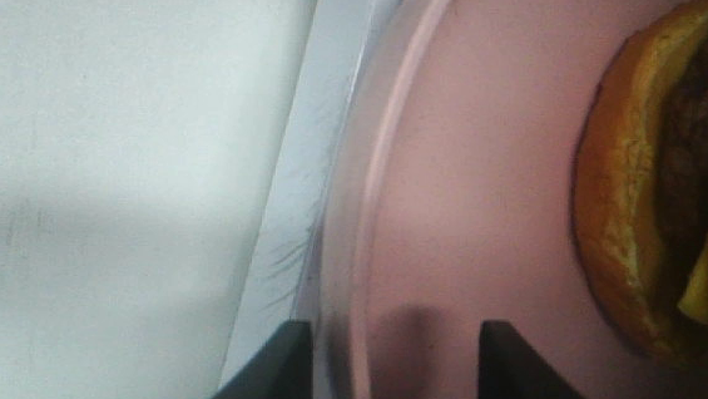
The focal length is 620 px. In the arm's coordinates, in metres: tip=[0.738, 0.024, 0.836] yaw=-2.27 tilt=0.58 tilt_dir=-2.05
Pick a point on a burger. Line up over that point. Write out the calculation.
Burger: at (689, 188)
Spot straight below the gripper: (317, 303)
Offset right in the picture ≈ 0.081 m
Offset up in the picture ≈ 0.026 m
Picture right, in the arm's axes = (cos(yaw), sin(yaw)) = (cos(-2.27), sin(-2.27)) = (-0.644, -0.765)
Picture up, in the arm's axes = (-sin(yaw), cos(yaw)) = (0.765, -0.644)
Move = offset right · picture right + offset up · picture up = 0.081 · (-0.644, -0.765) + 0.026 · (0.765, -0.644) = (-0.032, -0.079) m
New position = tip + move = (0.738, 0.024) + (-0.032, -0.079) = (0.706, -0.055) m
Distance to move = √((-0.032)² + (-0.079)²) = 0.085 m
Lined up before moving (within 0.02 m)? 0.085 ≥ 0.02, so no
